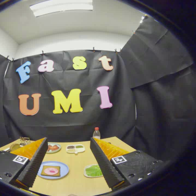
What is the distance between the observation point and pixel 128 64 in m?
1.14

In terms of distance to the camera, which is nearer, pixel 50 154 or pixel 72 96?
pixel 50 154

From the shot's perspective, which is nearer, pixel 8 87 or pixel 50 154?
pixel 50 154

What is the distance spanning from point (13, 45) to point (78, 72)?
2115 millimetres

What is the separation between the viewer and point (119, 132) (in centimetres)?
107.3

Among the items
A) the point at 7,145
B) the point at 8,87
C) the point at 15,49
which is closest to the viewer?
the point at 7,145

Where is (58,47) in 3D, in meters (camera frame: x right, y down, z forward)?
(-0.661, -1.142, 1.290)

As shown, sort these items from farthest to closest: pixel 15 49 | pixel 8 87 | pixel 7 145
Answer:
pixel 15 49 → pixel 8 87 → pixel 7 145

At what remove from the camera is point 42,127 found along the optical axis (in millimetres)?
815

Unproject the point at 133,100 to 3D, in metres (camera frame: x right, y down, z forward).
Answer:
(0.500, 0.032, 1.124)

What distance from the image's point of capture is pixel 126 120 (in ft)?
3.57

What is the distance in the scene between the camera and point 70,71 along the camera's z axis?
3.523ft

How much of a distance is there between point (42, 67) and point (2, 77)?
27.09 inches

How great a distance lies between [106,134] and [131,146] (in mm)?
480

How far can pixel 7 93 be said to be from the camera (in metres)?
0.69

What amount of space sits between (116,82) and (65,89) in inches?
27.22

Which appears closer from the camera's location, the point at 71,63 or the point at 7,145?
the point at 7,145

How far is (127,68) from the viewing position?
3.887 feet

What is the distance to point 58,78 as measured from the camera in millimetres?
1009

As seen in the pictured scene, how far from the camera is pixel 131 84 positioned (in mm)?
1142

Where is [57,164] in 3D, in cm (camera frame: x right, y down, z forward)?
(-20.0, 47.1, 33.6)

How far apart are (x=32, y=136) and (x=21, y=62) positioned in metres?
1.34

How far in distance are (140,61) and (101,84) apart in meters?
0.65
